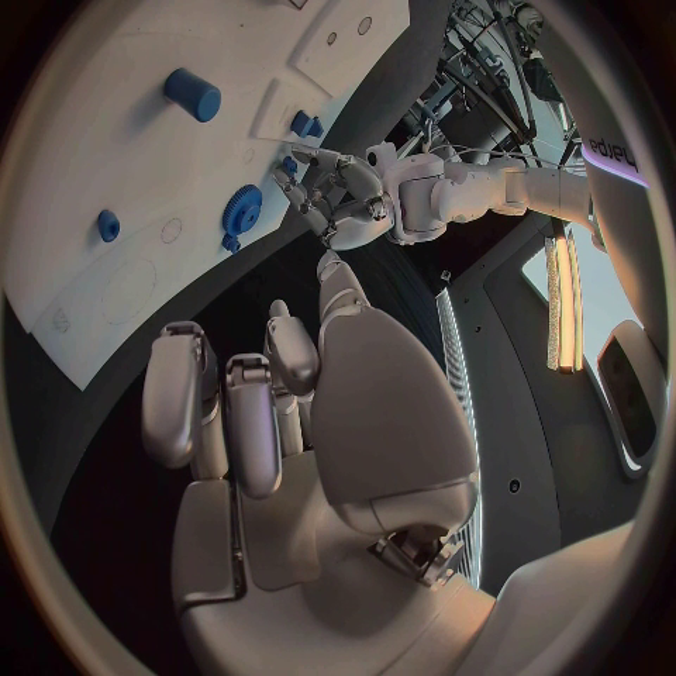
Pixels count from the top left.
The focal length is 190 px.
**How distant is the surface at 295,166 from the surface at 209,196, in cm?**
about 11.5 cm

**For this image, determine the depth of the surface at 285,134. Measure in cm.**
about 16.8 cm

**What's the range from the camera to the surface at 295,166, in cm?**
about 20.8 cm

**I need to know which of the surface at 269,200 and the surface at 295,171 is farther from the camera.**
the surface at 269,200

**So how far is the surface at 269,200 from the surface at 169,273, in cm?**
about 17.6 cm

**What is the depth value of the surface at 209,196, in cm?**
about 15.1 cm

